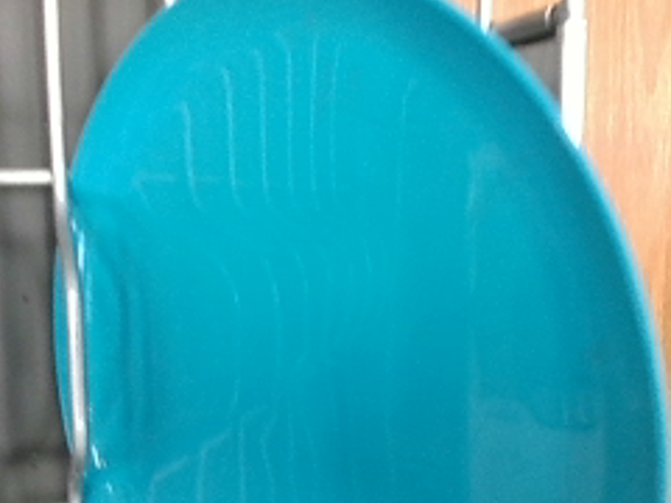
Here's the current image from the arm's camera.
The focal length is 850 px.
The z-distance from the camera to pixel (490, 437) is 6.1 inches.
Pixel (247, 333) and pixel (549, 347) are 3.2 inches apart.
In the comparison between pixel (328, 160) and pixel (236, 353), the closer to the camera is pixel (328, 160).
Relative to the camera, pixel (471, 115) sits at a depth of 5.8 inches.
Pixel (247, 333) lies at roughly 8.0 inches from the camera.
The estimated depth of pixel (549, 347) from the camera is 5.6 inches.
